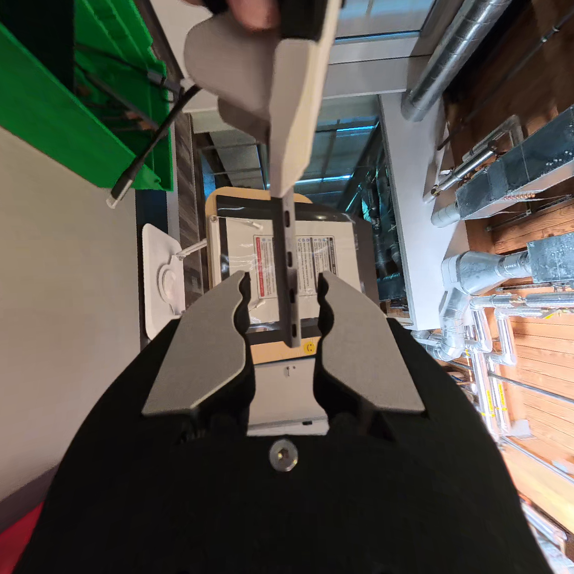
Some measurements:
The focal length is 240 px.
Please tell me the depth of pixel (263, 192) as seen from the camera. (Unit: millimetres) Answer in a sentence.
Looking through the camera, pixel (263, 192) is about 498 millimetres away.
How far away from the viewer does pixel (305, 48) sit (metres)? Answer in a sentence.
In camera coordinates, pixel (305, 48) has a depth of 0.084 metres.
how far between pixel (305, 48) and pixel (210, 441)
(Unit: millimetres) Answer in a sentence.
The estimated distance from pixel (210, 441) to pixel (305, 48) is 123 millimetres.
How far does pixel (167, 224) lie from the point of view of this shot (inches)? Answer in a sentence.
Measured from the camera, pixel (167, 224) is 21.8 inches away.
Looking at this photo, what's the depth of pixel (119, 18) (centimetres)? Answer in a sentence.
The depth of pixel (119, 18) is 31.0 centimetres.
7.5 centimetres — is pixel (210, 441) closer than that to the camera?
yes
